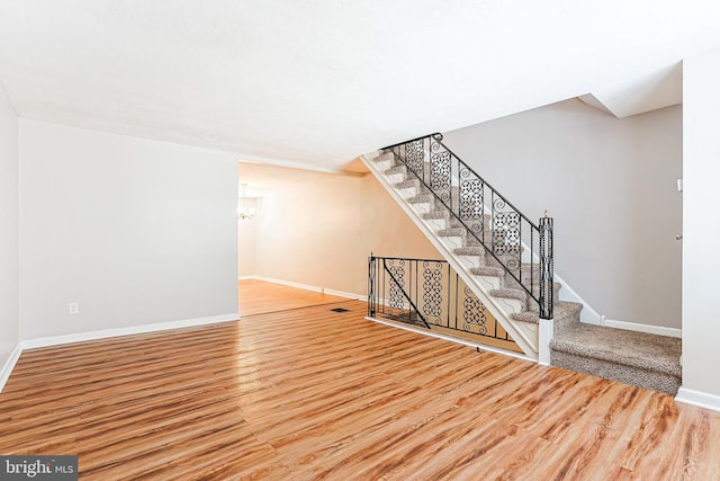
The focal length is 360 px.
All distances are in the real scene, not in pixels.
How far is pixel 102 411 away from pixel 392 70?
318 centimetres

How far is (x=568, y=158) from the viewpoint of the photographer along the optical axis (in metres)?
4.35

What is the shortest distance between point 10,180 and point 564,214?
19.4 ft

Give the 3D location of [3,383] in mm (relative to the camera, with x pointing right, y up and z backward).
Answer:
(-2875, -1154, -2887)

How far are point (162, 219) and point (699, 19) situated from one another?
535 cm

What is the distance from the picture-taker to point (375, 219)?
22.5 ft

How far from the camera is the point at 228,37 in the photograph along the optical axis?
7.37ft

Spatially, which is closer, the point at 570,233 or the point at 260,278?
the point at 570,233

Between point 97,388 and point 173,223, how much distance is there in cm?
243

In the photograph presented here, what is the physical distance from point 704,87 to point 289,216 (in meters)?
7.85

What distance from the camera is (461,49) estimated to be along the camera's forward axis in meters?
2.40

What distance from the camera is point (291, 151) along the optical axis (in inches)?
204

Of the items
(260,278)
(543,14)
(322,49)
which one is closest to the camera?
(543,14)

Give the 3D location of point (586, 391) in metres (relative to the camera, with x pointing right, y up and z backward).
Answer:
(1.75, -1.16, -2.76)

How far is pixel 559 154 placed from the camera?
444 centimetres

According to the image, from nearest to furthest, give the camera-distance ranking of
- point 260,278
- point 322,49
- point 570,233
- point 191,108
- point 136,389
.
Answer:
point 322,49 → point 136,389 → point 191,108 → point 570,233 → point 260,278

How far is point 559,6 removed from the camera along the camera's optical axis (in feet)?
6.41

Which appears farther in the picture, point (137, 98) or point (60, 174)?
point (60, 174)

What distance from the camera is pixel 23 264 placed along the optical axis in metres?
3.82

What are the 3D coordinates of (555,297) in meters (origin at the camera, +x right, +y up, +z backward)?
(2.32, -0.68, -4.24)

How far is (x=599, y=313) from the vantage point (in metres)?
4.09

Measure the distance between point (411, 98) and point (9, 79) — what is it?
3290 millimetres

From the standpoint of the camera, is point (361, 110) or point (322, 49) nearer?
point (322, 49)
